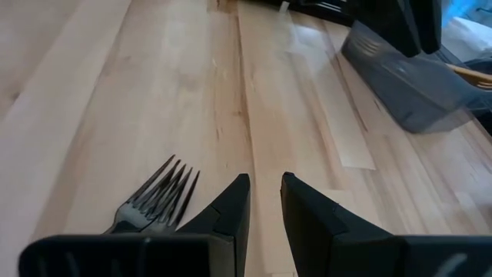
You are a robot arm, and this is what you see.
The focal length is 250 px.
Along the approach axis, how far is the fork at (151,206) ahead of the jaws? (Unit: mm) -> Close to 42 millimetres.
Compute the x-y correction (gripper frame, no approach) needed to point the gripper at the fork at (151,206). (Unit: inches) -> It's 2.9 inches left and 1.7 inches down in the gripper's frame.
